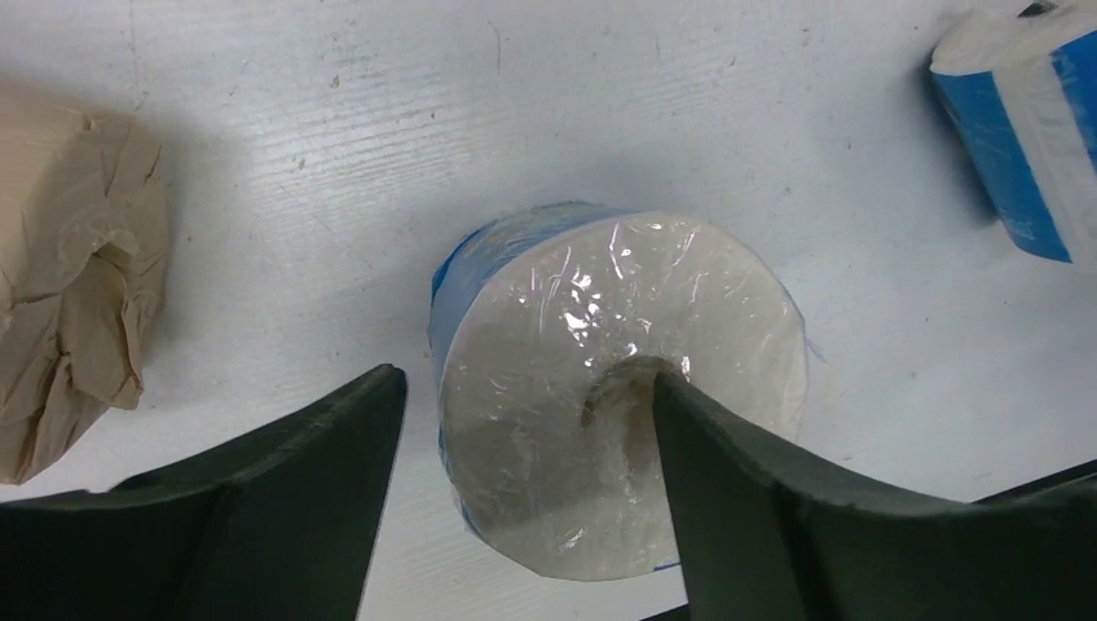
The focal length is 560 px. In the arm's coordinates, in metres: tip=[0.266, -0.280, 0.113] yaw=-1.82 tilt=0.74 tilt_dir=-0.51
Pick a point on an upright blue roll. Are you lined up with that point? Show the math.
Upright blue roll: at (608, 311)
Where the gripper would land if it went straight down: (526, 380)
Gap right in the picture ≈ 0.020 m
Gap up in the picture ≈ 0.019 m
Picture right, in the arm's axes = (cos(yaw), sin(yaw)) = (cos(-1.82), sin(-1.82)) = (-0.247, -0.969)
Picture up, in the arm's axes = (-sin(yaw), cos(yaw)) = (0.969, -0.247)
Move = gap right * picture right + gap up * picture up = 0.020 * (-0.247, -0.969) + 0.019 * (0.969, -0.247) = (0.013, -0.024) m
Target = tip + move = (0.266, -0.280) + (0.013, -0.024) = (0.279, -0.304) m
Distance to move = sqrt(0.013^2 + (-0.024)^2) = 0.027 m
Lined up (within 0.02 m)? 0.027 >= 0.02, so no
